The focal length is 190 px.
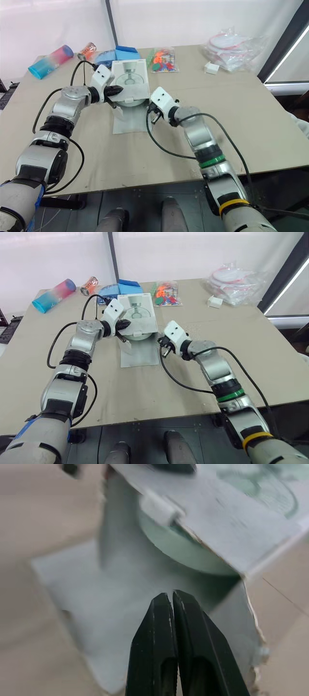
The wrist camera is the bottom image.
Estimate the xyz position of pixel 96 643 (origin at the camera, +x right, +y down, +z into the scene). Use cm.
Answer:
(-4.9, 5.3, 15.9)

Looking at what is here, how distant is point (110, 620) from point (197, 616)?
0.118m

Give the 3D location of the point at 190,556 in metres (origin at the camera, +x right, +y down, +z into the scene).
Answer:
(0.026, -0.017, 0.136)

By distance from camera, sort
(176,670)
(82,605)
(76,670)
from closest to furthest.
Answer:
1. (176,670)
2. (76,670)
3. (82,605)

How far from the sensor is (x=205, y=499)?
0.484 ft

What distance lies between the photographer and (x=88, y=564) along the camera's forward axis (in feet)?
0.670

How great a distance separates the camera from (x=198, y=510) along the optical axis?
0.137 meters

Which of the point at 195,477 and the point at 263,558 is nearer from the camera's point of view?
the point at 263,558

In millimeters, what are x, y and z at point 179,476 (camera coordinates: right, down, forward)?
(22, -89, 161)

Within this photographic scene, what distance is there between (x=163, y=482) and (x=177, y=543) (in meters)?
0.054

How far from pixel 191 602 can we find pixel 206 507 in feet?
0.304

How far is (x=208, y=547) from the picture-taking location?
0.382ft

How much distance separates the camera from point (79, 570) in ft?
0.653

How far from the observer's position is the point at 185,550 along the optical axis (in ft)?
0.444

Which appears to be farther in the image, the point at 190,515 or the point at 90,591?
the point at 90,591

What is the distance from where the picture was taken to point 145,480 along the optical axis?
14.9 centimetres

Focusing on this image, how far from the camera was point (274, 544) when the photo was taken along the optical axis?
0.126m

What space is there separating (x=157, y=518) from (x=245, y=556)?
2.58 inches

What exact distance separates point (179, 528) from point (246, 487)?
3.73 inches

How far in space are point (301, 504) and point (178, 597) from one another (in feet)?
0.577

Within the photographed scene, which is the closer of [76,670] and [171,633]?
[171,633]

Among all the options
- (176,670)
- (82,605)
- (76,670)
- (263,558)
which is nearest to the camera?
(176,670)

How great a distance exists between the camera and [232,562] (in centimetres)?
10.9
